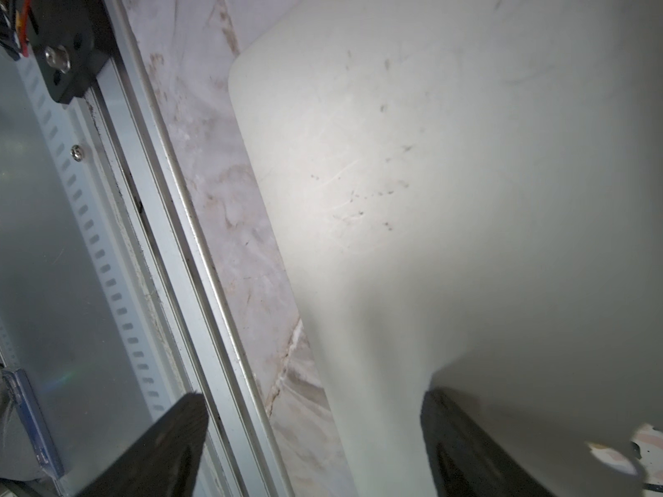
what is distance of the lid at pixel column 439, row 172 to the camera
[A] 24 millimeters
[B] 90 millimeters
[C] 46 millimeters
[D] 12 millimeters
B

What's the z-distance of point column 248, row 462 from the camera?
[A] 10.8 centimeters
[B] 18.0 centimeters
B

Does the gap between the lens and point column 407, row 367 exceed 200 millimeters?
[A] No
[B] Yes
A

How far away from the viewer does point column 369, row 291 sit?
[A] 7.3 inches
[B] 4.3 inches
B

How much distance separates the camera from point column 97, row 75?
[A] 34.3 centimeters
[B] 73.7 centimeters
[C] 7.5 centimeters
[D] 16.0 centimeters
D

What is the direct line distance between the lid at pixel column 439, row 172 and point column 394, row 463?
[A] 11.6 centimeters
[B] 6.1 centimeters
A

